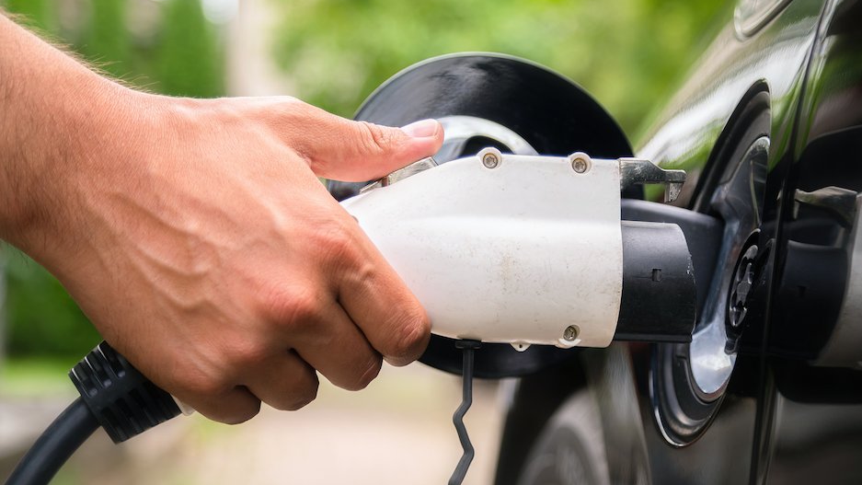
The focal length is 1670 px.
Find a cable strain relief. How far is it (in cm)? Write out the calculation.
Pixel: (120, 394)
Edge pixels: (81, 361), (155, 424)
Size in pixels = √((155 − 81)² + (424 − 361)²) = 97 px
Actual size ≈ 4.2 cm
Distance from the camera = focal length × actual size ÷ size in pixels = 1670 × 4.2 ÷ 97 = 72.3 cm
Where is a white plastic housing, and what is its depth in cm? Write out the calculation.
Pixel: (506, 247)
Edge pixels: (342, 204), (620, 271)
Size in pixels = √((620 − 342)² + (271 − 204)²) = 286 px
Actual size ≈ 11.5 cm
Distance from the camera = focal length × actual size ÷ size in pixels = 1670 × 11.5 ÷ 286 = 67.2 cm
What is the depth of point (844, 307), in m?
0.62
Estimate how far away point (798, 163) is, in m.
0.64
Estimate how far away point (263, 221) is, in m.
0.65
